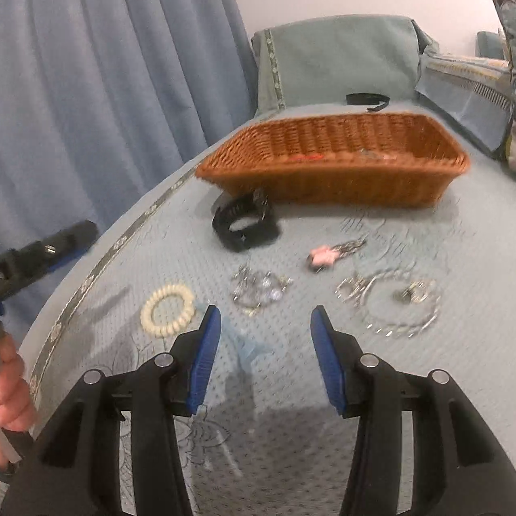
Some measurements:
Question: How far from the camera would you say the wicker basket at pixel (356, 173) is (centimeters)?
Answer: Roughly 19.0 cm from the viewpoint.

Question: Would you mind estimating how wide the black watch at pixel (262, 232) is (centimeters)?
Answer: About 5.8 cm, judging by the image.

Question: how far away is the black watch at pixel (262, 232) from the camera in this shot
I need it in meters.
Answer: Estimated at 0.221 m.

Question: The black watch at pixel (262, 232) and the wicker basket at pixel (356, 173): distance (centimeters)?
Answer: Somewhere around 9.7 cm.

